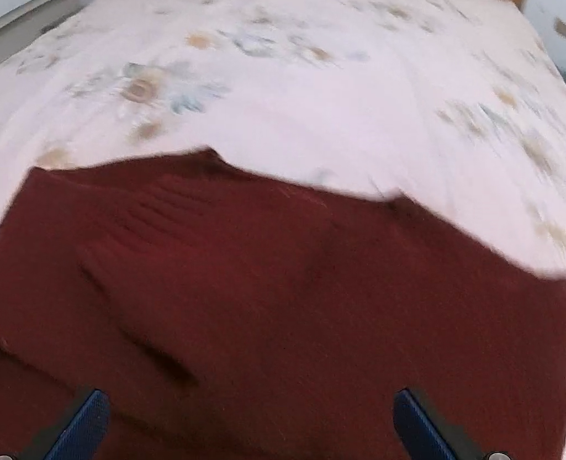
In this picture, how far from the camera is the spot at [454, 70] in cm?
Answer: 53.6
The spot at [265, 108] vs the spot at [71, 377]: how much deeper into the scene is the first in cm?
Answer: 20.1
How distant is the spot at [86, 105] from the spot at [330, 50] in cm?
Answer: 38.6
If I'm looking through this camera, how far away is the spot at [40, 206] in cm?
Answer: 25.5
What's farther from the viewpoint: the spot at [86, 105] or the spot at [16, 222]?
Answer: spot at [86, 105]
